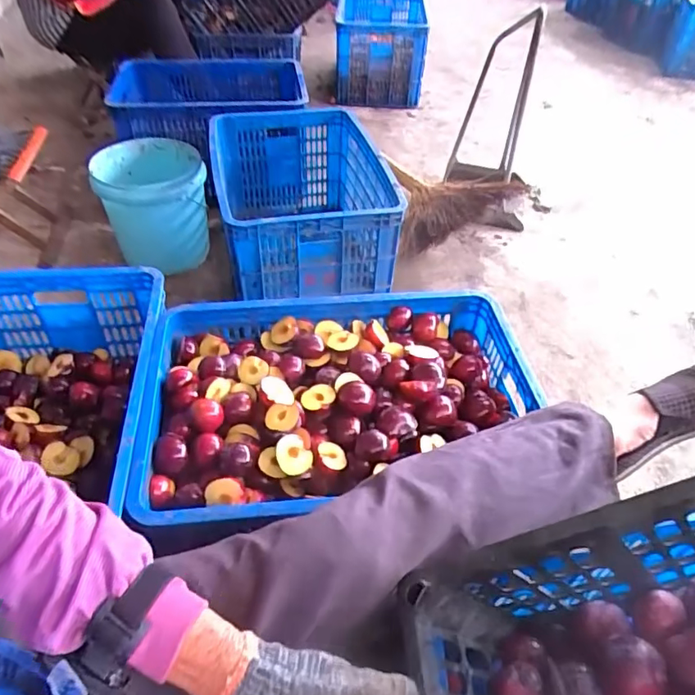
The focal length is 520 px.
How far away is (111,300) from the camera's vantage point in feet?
3.000

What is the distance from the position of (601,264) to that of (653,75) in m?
1.485

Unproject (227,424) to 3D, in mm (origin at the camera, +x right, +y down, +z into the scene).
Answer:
(-163, 104, 701)

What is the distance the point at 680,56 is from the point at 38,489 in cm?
289.4

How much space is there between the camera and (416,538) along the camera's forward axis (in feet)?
1.608

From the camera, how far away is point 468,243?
59.40 inches

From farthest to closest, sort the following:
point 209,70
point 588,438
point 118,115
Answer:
point 209,70, point 118,115, point 588,438

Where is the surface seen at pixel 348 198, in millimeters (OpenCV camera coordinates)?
(4, -426, 1481)

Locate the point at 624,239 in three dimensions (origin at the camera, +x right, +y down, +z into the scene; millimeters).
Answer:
(785, -305, 1463)

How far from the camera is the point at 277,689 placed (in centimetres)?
33.2

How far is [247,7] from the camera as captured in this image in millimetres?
1883

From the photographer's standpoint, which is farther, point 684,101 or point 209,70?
point 684,101

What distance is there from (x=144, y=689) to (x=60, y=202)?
1.569 m

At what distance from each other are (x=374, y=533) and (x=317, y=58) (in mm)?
2670

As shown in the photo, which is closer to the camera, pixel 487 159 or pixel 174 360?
pixel 174 360

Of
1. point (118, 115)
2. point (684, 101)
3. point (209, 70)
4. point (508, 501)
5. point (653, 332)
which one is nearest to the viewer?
point (508, 501)

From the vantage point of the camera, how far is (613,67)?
2.337 meters

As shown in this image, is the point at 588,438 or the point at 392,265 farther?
the point at 392,265

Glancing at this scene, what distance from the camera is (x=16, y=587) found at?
0.339m

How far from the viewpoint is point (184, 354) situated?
798mm

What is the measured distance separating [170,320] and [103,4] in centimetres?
144.6

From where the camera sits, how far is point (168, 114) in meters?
1.451

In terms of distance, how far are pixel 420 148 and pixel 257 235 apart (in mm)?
1117
